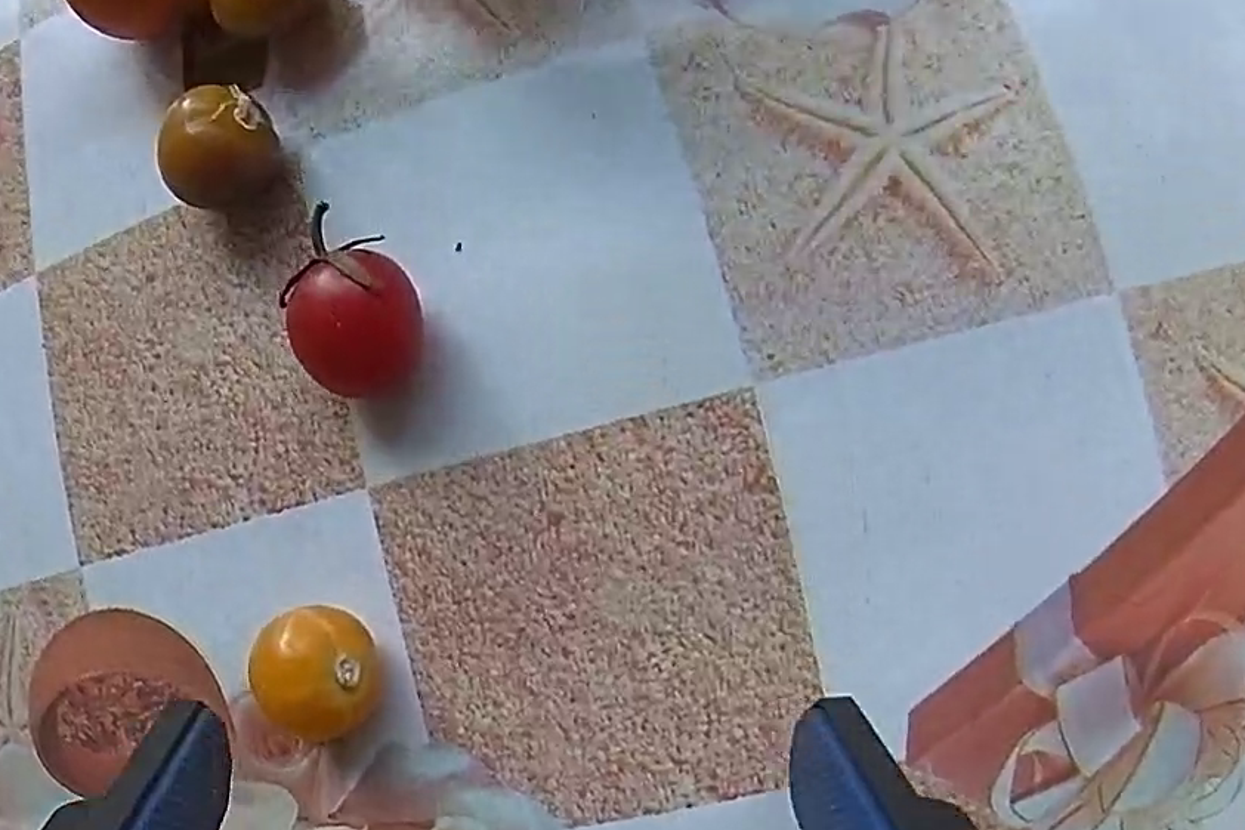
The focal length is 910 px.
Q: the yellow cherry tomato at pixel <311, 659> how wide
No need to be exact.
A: About 2 centimetres
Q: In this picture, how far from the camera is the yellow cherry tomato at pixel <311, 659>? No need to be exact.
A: About 14 centimetres
